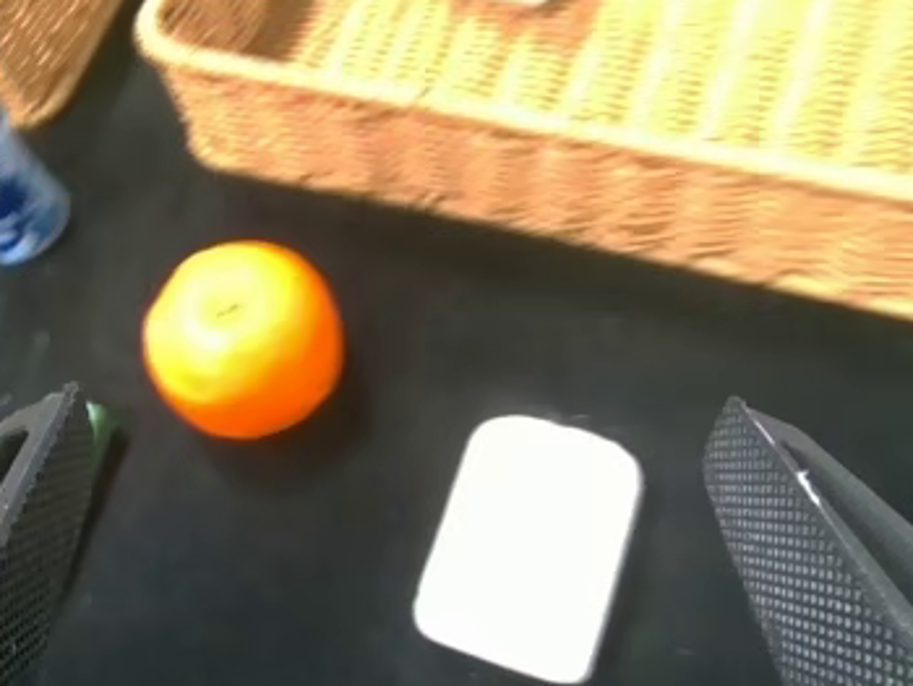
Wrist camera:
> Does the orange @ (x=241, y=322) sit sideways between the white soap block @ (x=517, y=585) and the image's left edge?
Yes
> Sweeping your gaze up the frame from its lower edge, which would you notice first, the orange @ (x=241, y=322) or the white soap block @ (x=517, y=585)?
The white soap block
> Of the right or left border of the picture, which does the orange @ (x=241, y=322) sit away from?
Right
